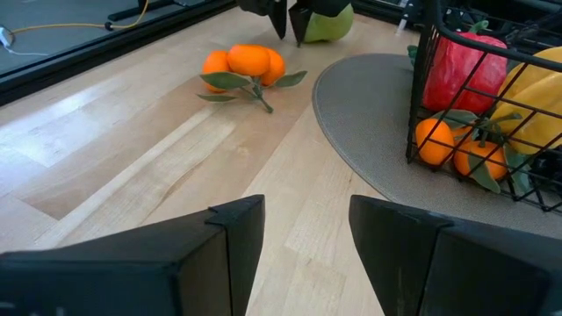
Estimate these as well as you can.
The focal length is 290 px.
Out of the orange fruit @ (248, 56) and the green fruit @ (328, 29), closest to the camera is the orange fruit.
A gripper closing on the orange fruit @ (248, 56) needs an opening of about 4 centimetres.
